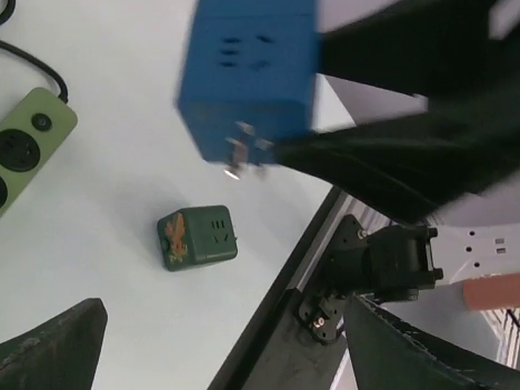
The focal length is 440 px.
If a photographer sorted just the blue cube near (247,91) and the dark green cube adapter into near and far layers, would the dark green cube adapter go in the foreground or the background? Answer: the background
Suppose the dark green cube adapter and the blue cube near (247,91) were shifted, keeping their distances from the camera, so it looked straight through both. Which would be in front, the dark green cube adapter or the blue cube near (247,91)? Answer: the blue cube
